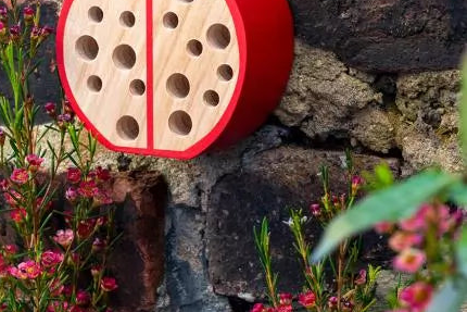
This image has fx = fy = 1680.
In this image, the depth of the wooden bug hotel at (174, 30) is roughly 1146 mm.
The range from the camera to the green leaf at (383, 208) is 708 mm.
